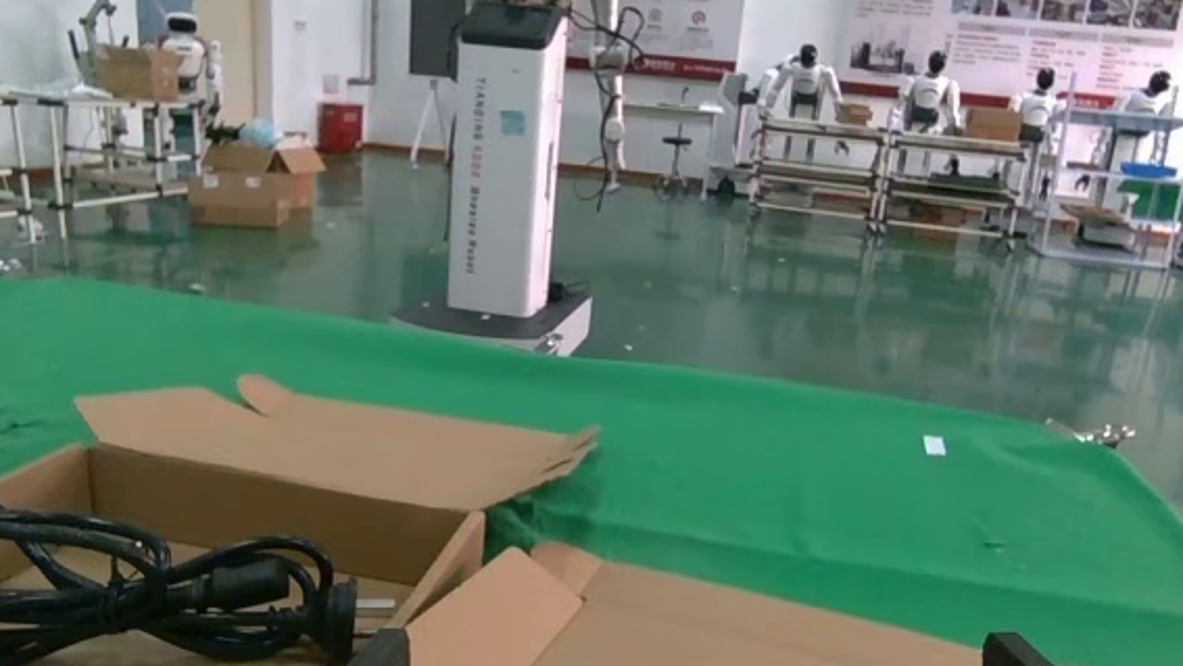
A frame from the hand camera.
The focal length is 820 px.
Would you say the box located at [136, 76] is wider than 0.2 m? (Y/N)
Y
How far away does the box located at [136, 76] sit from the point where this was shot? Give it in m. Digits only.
4.79
